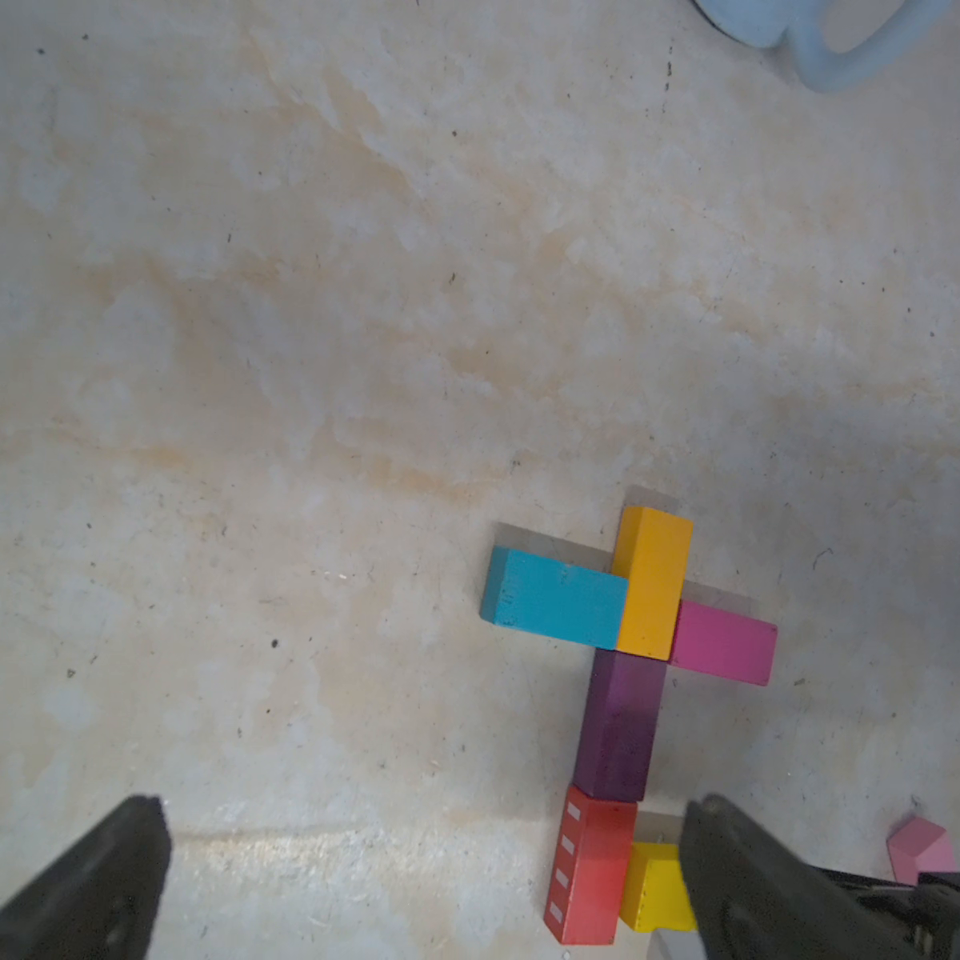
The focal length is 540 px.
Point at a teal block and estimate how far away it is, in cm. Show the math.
Location: (547, 598)
Opposite edges: (486, 582), (623, 614)
Size in the image = √((623 - 486)² + (614 - 582)²) = 141 px
Real size ≈ 6.2 cm
Distance = focal length × real size / size in the image = 540 × 6.2 / 141 = 23.7 cm
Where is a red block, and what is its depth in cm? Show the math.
Location: (590, 868)
Opposite edges: (554, 862), (625, 875)
Size in the image = √((625 - 554)² + (875 - 862)²) = 72 px
Real size ≈ 3.1 cm
Distance = focal length × real size / size in the image = 540 × 3.1 / 72 = 23.2 cm
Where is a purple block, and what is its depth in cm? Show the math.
Location: (622, 708)
Opposite edges: (583, 721), (654, 733)
Size in the image = √((654 - 583)² + (733 - 721)²) = 72 px
Real size ≈ 3.1 cm
Distance = focal length × real size / size in the image = 540 × 3.1 / 72 = 23.2 cm
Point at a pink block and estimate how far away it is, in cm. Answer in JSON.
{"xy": [723, 645], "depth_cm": 24.7}
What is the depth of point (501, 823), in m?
0.229
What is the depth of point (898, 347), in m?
0.303
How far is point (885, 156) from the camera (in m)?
0.300
